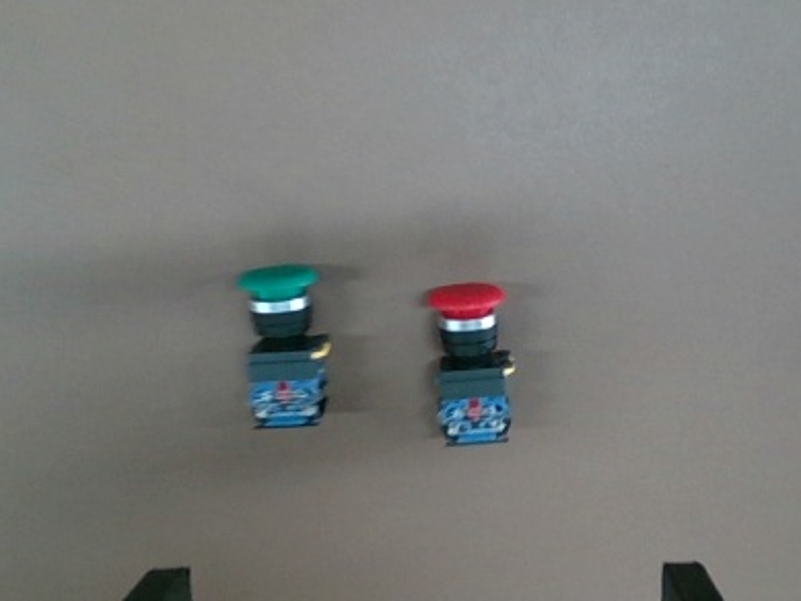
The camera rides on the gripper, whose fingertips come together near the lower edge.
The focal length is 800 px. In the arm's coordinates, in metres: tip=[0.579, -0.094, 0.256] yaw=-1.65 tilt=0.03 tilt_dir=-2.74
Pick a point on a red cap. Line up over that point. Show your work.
Red cap: pixel (464, 301)
Going straight down, the gripper lands at: (446, 341)
Offset right in the image ~ 0.009 m
Offset up in the image ~ 0.021 m
Image right, in the arm's axes = (cos(yaw), sin(yaw)) = (cos(-1.65), sin(-1.65)) = (-0.079, -0.997)
Image up, in the arm's axes = (-sin(yaw), cos(yaw)) = (0.997, -0.079)
Move = offset right * image right + offset up * image up = 0.009 * (-0.079, -0.997) + 0.021 * (0.997, -0.079) = (0.020, -0.011) m
Target = tip + move = (0.579, -0.094) + (0.020, -0.011) = (0.599, -0.105) m
Distance to move = sqrt(0.020**2 + (-0.011)**2) = 0.023 m
Lined up before the move (within 0.02 m)? 0.023 >= 0.02, so no
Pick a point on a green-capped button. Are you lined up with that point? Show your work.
Green-capped button: pixel (272, 285)
Going straight down, the gripper lands at: (446, 341)
Offset right in the image ~ -0.084 m
Offset up in the image ~ 0.030 m
Image right, in the arm's axes = (cos(yaw), sin(yaw)) = (cos(-1.65), sin(-1.65)) = (-0.079, -0.997)
Image up, in the arm's axes = (-sin(yaw), cos(yaw)) = (0.997, -0.079)
Move = offset right * image right + offset up * image up = -0.084 * (-0.079, -0.997) + 0.030 * (0.997, -0.079) = (0.037, 0.081) m
Target = tip + move = (0.579, -0.094) + (0.037, 0.081) = (0.616, -0.013) m
Distance to move = sqrt(0.037**2 + 0.081**2) = 0.089 m
Lined up (within 0.02 m)? 0.089 >= 0.02, so no
